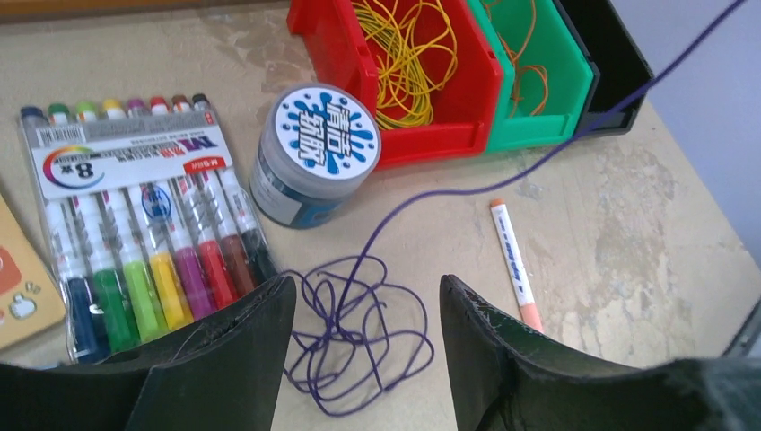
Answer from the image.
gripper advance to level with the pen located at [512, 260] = 10.8 centimetres
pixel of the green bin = [538, 135]
